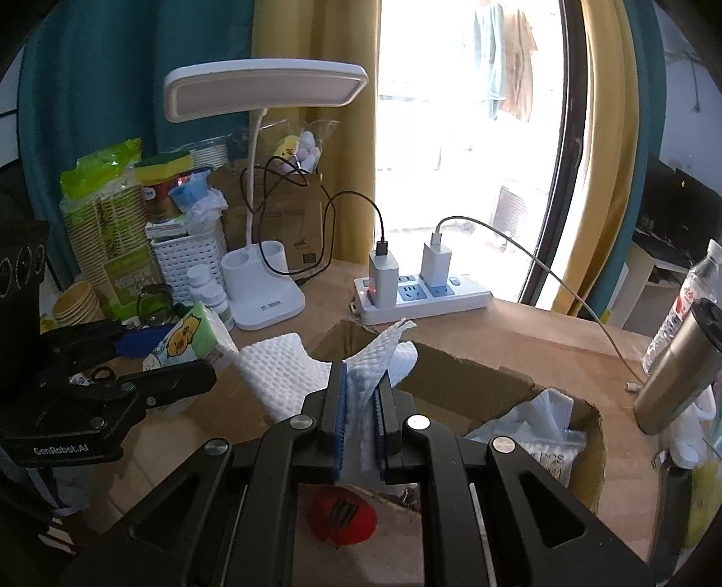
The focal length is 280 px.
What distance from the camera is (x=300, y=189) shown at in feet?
1.212

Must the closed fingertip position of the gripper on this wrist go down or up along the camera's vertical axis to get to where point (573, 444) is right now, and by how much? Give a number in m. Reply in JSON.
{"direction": "down", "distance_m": 0.085}

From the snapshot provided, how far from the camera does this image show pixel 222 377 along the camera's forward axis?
0.922 feet

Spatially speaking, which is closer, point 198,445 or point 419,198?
point 198,445

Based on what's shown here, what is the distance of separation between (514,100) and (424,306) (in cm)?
140.9

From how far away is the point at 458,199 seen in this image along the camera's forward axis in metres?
1.577

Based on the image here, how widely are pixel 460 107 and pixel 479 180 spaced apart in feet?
1.463

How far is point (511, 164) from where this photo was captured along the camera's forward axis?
1228mm

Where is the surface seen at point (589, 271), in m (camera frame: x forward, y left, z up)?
(0.701, -0.796, 0.081)

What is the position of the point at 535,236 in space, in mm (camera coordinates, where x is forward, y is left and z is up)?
(1083, -835, 273)

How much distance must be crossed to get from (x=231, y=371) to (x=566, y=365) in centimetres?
41.6

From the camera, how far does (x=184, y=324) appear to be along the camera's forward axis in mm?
144

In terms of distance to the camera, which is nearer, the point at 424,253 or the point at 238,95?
the point at 238,95

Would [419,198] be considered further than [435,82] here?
Yes

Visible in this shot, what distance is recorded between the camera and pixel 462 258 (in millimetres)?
1726

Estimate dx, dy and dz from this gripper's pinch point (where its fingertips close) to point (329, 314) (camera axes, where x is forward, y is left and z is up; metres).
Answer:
(0.242, 0.037, 0.010)

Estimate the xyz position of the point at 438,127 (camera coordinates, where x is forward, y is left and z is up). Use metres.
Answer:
(1.368, -0.483, 0.987)

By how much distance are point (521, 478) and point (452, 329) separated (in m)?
0.305

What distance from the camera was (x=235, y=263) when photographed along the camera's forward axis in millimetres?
354

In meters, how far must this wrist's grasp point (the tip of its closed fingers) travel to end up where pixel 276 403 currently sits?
0.042

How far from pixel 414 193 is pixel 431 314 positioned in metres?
1.582

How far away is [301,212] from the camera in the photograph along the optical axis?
15.80 inches

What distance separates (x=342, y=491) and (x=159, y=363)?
158 millimetres

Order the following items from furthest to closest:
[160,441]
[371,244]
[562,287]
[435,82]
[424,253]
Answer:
[435,82], [562,287], [371,244], [424,253], [160,441]

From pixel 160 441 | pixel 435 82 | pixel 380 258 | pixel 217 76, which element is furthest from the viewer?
pixel 435 82

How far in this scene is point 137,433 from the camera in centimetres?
20.6

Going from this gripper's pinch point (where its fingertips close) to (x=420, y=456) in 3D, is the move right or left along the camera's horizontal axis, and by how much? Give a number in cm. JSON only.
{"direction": "right", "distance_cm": 1.7}
